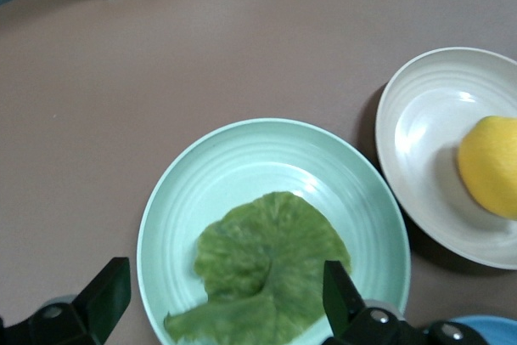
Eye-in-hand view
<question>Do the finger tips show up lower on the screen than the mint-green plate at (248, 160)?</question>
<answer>Yep.</answer>
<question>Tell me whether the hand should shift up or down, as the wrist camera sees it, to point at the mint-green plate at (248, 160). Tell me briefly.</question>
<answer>Needs to go up.</answer>
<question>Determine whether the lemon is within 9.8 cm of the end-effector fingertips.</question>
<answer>Nope</answer>
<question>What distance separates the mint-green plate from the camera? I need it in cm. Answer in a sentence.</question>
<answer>It's 27.4 cm away.</answer>
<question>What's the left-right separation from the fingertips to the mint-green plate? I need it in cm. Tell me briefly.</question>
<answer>From here, 1.0 cm right.</answer>
